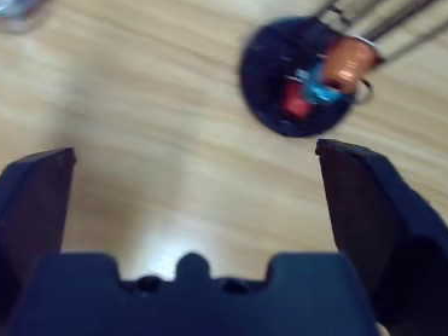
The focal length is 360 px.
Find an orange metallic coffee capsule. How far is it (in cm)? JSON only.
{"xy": [352, 56], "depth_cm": 21.7}
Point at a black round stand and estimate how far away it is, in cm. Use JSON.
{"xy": [284, 46], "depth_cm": 31.3}
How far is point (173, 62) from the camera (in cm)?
30.5
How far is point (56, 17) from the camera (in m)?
0.292
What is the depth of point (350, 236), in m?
0.104
